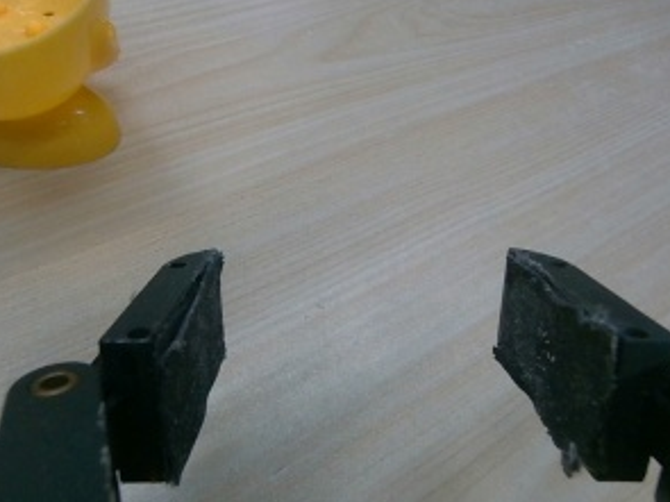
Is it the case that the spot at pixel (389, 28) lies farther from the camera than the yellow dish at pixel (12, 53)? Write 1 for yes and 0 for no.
1
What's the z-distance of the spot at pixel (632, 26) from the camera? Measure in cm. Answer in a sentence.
From where the picture was taken, the spot at pixel (632, 26) is about 29.1 cm away.
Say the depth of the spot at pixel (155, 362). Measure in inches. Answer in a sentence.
The estimated depth of the spot at pixel (155, 362) from the camera is 2.6 in.
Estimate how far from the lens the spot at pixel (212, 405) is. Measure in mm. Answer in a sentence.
From the viewpoint of this photo, the spot at pixel (212, 405) is 121 mm away.
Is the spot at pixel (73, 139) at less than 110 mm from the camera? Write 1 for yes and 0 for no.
0
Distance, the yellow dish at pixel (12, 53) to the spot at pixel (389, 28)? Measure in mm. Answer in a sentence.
The spot at pixel (389, 28) lies at a distance from the yellow dish at pixel (12, 53) of about 180 mm.
